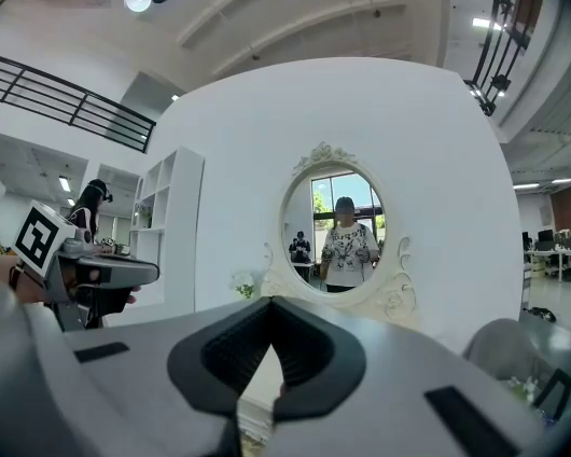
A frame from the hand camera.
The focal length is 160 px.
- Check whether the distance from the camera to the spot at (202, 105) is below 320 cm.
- yes
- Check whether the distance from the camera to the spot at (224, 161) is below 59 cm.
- no
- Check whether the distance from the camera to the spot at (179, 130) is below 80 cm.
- no
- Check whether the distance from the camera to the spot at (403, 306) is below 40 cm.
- no
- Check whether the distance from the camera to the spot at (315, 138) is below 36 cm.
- no
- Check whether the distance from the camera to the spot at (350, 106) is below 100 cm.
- yes
